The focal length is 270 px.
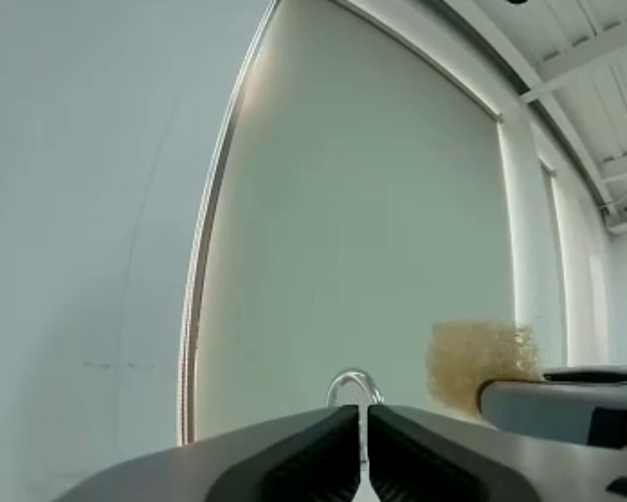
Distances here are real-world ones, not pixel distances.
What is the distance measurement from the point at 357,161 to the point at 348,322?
0.534m

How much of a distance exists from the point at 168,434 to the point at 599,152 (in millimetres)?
3696

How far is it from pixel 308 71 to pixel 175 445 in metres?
1.115

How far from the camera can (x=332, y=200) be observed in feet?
2.645

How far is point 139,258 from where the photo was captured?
1.449 ft

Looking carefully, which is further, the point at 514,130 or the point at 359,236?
the point at 514,130

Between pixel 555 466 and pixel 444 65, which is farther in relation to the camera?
pixel 444 65

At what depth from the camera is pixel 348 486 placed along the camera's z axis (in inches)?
3.19

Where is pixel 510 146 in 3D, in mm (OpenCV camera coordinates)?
(1272, -731, 1456)

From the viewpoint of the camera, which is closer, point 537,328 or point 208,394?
point 208,394

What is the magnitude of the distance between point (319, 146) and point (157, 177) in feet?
1.631

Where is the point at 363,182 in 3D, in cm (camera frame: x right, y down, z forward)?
(16.0, -22.9, 87.6)

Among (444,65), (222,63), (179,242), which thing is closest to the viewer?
(179,242)

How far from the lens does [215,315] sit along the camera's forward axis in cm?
59.4

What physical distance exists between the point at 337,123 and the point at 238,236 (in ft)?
1.739

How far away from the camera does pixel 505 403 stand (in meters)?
0.098

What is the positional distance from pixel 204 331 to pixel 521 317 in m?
1.479

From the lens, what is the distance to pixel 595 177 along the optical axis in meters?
1.888

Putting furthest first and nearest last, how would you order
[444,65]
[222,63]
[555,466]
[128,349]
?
[444,65]
[222,63]
[128,349]
[555,466]

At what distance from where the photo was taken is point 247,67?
0.792 meters

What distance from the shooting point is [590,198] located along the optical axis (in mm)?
2128

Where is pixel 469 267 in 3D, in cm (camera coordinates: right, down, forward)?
(66.3, 6.2, 103.2)

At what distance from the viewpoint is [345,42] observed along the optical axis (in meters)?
1.029
